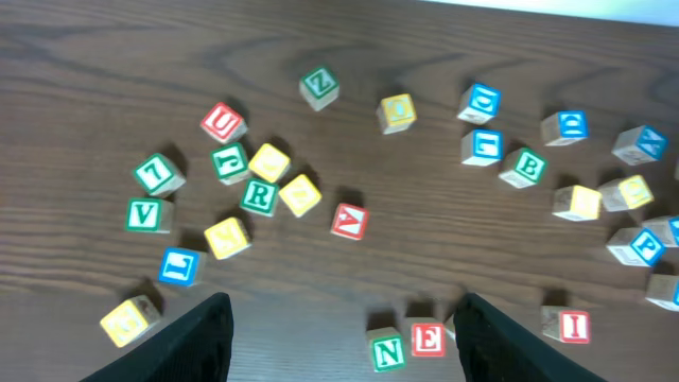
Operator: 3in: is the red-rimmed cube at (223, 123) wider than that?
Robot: No.
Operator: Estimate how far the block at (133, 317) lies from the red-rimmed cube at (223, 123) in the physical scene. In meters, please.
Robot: 0.194m.
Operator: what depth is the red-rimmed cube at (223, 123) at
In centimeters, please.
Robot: 33.6cm.
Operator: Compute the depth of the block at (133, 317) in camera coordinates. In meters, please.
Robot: 0.301m.
